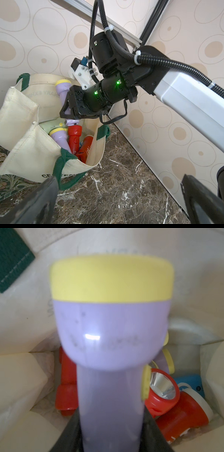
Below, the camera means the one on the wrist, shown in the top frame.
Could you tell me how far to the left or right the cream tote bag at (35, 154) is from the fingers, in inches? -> Left by 6.4 in.
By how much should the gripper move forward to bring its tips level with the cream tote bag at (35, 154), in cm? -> 11.9 cm.
